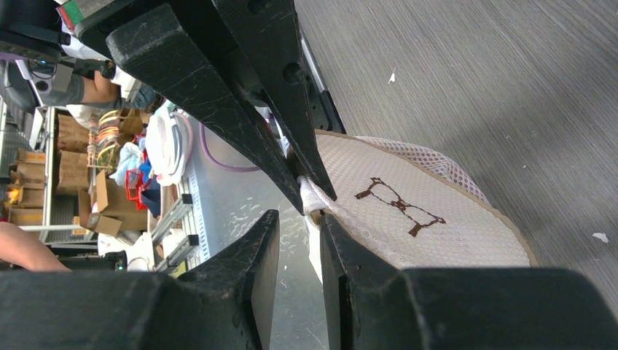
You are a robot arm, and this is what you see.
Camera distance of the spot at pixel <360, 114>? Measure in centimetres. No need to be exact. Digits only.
46
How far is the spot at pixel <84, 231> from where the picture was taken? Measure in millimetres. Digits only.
3406
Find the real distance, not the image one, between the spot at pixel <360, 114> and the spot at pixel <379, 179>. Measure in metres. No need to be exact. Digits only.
0.28
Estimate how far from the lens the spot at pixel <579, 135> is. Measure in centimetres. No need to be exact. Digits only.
28
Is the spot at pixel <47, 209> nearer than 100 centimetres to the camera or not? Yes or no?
no
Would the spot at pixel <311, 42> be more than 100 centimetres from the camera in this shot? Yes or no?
no
